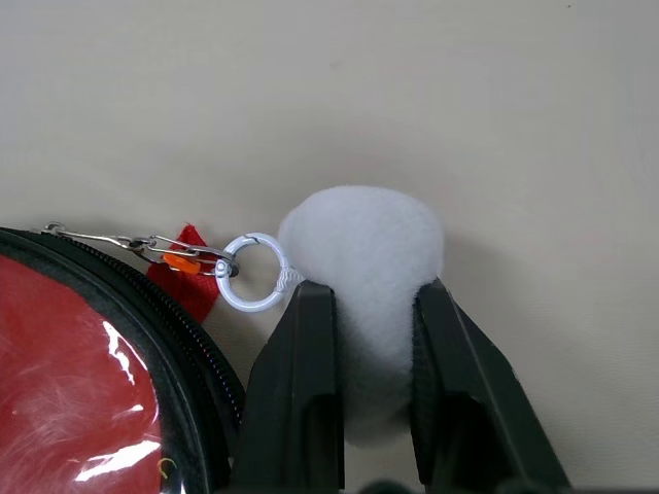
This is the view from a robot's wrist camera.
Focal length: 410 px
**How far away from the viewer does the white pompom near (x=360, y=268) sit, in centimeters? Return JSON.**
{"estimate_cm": 7.5}

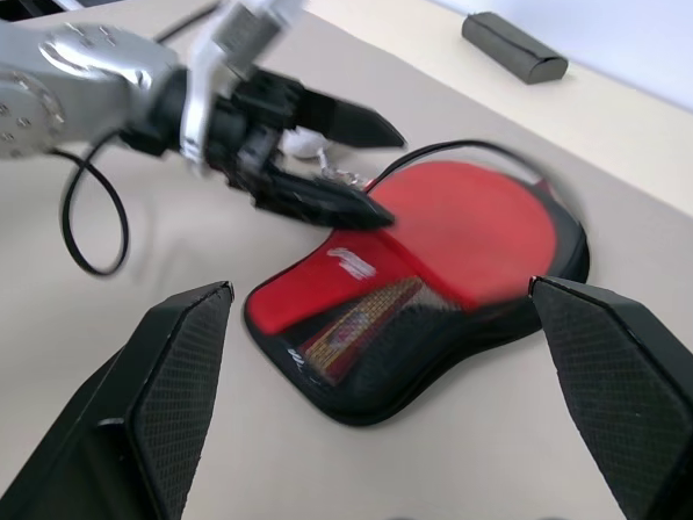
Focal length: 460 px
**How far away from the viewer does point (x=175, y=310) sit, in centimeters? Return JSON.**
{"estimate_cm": 7.8}

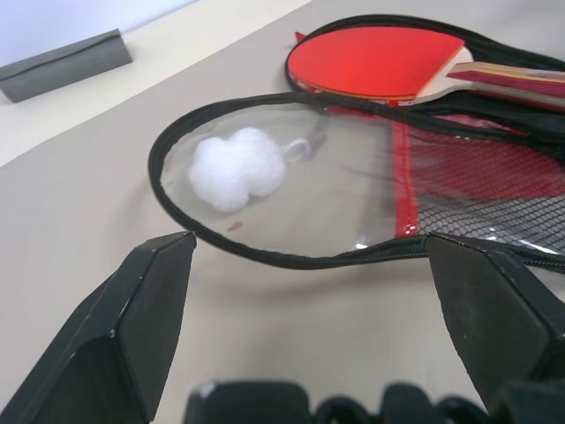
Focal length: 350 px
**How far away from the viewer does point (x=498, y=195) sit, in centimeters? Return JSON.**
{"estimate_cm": 19.8}

